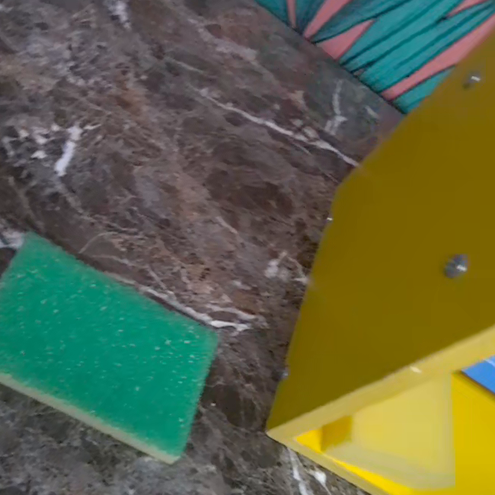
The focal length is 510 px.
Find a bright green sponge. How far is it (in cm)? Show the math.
Position in the image: (91, 343)
Edges: (65, 413), (128, 286)
Apparent span = √((128 - 65)² + (413 - 286)²) = 142 px
Actual span ≈ 6.9 cm
Depth = focal length · actual span / apparent span = 510 · 6.9 / 142 = 24.8 cm
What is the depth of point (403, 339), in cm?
21.4
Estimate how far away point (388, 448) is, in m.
0.282
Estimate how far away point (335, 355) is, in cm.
26.6
